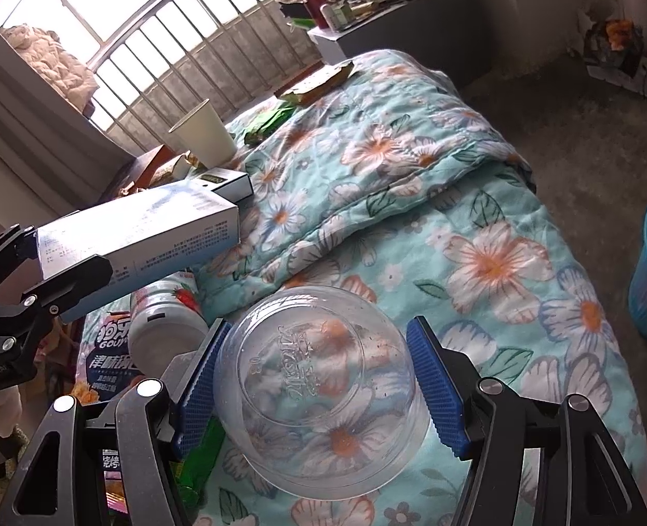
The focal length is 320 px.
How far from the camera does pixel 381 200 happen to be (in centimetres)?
22.6

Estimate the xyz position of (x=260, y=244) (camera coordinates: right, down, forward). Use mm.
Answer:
(-54, -16, 273)

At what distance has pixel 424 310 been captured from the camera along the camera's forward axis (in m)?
0.179

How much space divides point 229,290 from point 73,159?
4.747 ft

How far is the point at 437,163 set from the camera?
0.716ft

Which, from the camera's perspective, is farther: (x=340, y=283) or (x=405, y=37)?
(x=405, y=37)

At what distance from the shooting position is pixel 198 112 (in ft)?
1.157

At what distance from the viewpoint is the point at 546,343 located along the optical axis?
131 millimetres

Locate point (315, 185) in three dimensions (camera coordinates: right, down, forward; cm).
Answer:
(-0.6, -6.7, 27.0)

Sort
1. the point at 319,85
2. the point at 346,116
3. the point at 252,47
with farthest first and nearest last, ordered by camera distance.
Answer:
the point at 252,47 > the point at 319,85 > the point at 346,116

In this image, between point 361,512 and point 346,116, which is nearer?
point 361,512

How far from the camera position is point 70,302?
0.380ft

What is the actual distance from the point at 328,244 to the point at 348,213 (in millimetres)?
27

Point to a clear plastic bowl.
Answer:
(320, 392)

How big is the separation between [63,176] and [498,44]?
6.497ft

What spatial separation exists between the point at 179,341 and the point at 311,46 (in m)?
2.326

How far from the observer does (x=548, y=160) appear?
68.7 cm

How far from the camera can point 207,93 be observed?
196.9cm
